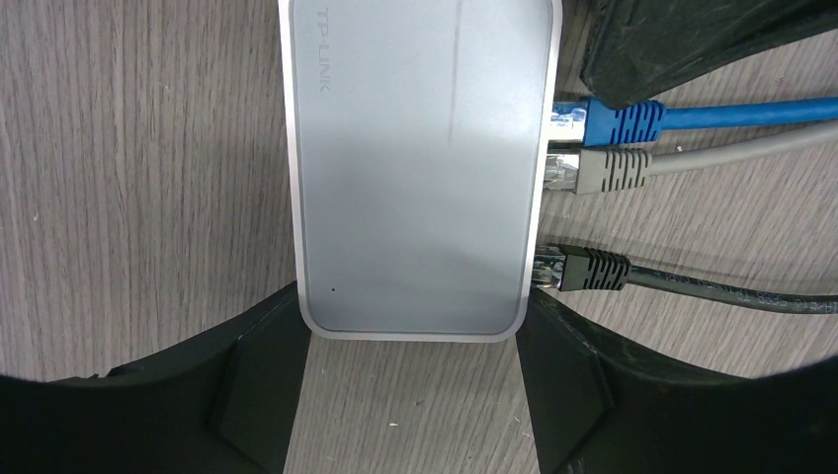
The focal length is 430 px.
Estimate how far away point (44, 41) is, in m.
0.12
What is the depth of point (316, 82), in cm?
10.7
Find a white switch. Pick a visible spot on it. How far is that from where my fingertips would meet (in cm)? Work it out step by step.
Where the fingertips would meet: at (409, 290), depth ~ 14.9 cm
White switch: at (414, 168), depth ~ 11.5 cm
Ahead = object depth - fingertip depth = 11.5 - 14.9 = -3.4 cm
Right of the fingertips ~ 0.2 cm
Down from the fingertips ~ -3.7 cm
Straight-line distance = sqrt(ahead**2 + right**2 + down**2) = sqrt((-3.4)**2 + 0.2**2 + (-3.7)**2) = 5.0 cm
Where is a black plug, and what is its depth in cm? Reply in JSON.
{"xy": [589, 269], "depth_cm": 13.4}
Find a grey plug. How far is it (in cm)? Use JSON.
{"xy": [612, 171], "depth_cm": 12.4}
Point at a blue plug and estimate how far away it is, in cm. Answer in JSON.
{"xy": [618, 124], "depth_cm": 11.8}
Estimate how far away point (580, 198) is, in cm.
14.1
